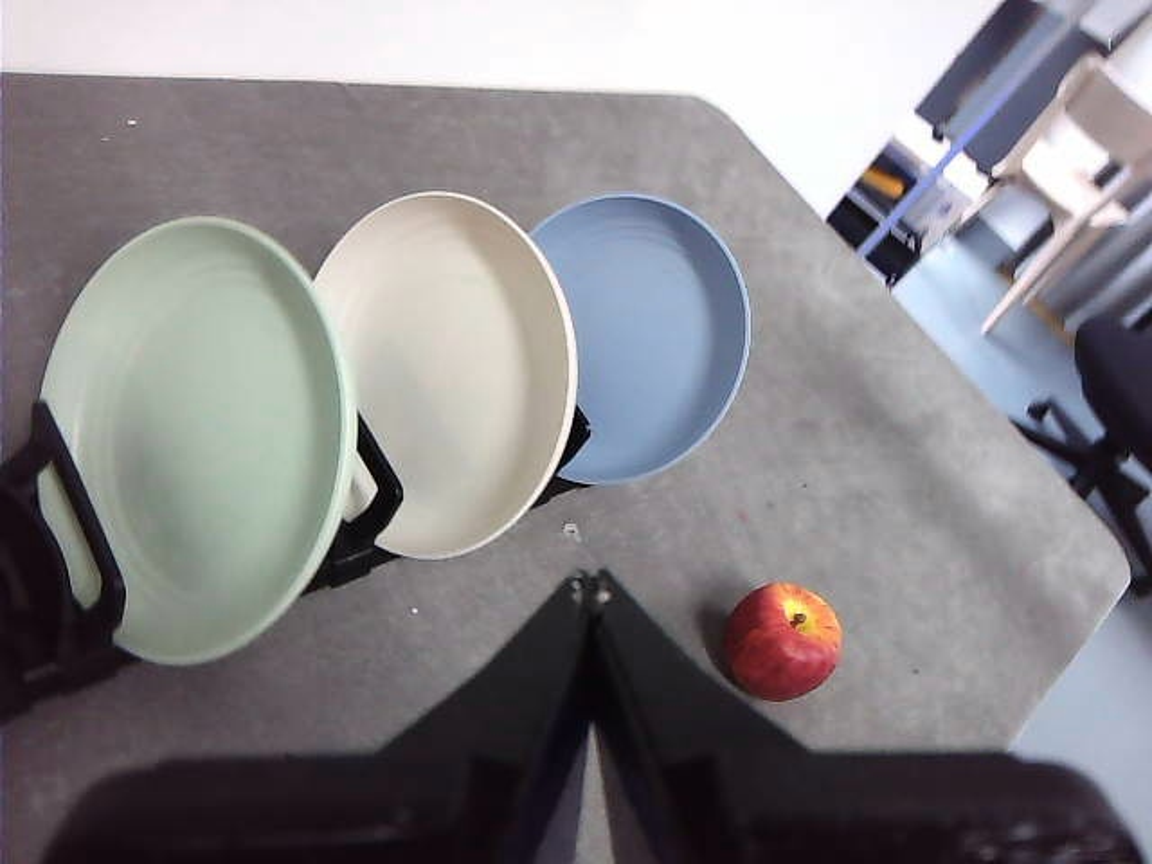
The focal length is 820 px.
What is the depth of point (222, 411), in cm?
39.5
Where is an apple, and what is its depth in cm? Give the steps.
Location: (782, 634)
Endpoints: (730, 666), (834, 614)
Size in the image = √((834 − 730)² + (666 − 614)²) = 116 px
Real size ≈ 7.6 cm
Depth = focal length × real size / size in the image = 820 × 7.6 / 116 = 53.7 cm
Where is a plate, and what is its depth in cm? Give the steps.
Location: (198, 395)
Endpoints: (148, 230), (266, 625)
Size in the image = √((266 − 148)² + (625 − 230)²) = 412 px
Real size ≈ 19.6 cm
Depth = focal length × real size / size in the image = 820 × 19.6 / 412 = 39.0 cm
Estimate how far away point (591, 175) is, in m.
0.857
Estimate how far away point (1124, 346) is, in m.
1.979
